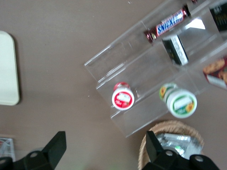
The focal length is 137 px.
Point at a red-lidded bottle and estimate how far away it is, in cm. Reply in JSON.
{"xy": [122, 96], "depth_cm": 33.2}
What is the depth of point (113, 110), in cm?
52.7
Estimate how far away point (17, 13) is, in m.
0.446
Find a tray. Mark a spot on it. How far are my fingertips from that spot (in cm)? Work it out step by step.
Where the fingertips would meet: pixel (106, 132), depth ≈ 15.5 cm
Tray: pixel (7, 71), depth ≈ 49.4 cm
Forward = object depth - fingertip depth = 49.4 - 15.5 = 33.9 cm
Right of the fingertips ≈ -38.3 cm
Down from the fingertips ≈ -10.5 cm
Distance = √(forward² + right² + down²) = √(33.9² + (-38.3)² + (-10.5)²) = 52.2 cm
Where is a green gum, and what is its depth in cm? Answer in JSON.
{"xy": [182, 102], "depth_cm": 26.9}
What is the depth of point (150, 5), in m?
0.433
